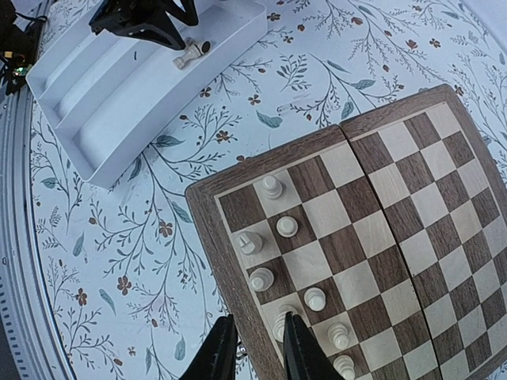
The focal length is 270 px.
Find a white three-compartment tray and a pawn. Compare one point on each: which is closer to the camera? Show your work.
White three-compartment tray: pixel (108, 90), depth ≈ 28.1 cm
Pawn: pixel (261, 277), depth ≈ 19.6 cm
Depths: 19.6 < 28.1
Answer: pawn
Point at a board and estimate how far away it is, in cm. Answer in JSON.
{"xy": [394, 197], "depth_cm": 20.0}
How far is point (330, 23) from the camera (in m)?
0.28
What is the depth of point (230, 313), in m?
0.20
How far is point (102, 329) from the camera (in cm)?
22.5
